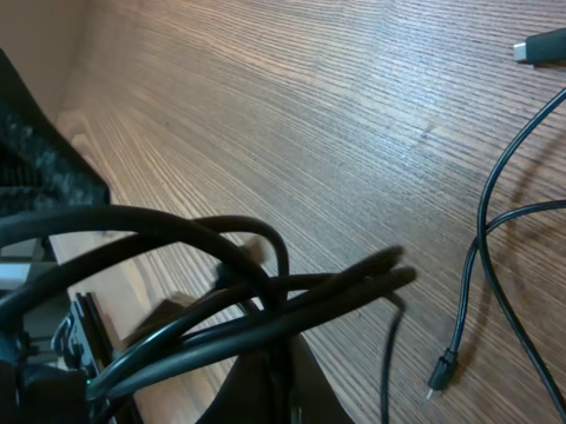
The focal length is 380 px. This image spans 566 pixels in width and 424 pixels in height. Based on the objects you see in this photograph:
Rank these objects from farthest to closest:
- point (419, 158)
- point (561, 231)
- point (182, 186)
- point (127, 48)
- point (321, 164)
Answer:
point (127, 48), point (182, 186), point (321, 164), point (419, 158), point (561, 231)

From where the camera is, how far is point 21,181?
0.130 meters

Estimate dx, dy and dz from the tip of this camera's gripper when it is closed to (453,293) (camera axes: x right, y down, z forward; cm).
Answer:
(8.5, 0.6, 9.3)

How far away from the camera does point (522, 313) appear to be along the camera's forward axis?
0.546 ft

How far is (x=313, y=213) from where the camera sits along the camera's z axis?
0.840 ft

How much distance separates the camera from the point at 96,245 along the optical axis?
20.47 inches

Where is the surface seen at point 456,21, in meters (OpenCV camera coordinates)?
(0.092, -0.101, 0.203)

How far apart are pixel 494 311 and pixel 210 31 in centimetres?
34.4

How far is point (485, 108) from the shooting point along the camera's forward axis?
0.615 ft

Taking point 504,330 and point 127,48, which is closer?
point 504,330

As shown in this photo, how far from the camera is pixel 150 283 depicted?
40.2cm

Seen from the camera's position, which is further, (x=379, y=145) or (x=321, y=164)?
(x=321, y=164)

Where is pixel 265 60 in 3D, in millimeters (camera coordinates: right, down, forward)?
(-14, -123, 309)

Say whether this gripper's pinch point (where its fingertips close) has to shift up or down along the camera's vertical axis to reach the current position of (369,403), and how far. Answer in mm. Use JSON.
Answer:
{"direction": "down", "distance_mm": 72}

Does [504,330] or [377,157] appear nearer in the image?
[504,330]

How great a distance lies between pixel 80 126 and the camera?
0.630 meters

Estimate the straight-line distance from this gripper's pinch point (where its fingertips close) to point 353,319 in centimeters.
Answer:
14.1

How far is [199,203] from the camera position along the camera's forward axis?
1.158ft

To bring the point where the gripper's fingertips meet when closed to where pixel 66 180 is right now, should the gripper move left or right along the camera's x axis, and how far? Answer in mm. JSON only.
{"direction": "left", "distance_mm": 65}

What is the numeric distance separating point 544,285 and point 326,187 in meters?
0.130

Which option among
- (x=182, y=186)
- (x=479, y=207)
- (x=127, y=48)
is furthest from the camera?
(x=127, y=48)

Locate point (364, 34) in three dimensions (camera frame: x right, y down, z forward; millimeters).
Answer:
(52, -113, 244)

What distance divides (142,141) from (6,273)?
2.181m

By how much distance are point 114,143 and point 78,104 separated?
206 millimetres

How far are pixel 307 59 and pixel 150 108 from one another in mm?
244

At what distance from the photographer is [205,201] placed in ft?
1.133

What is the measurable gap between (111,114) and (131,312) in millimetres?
283
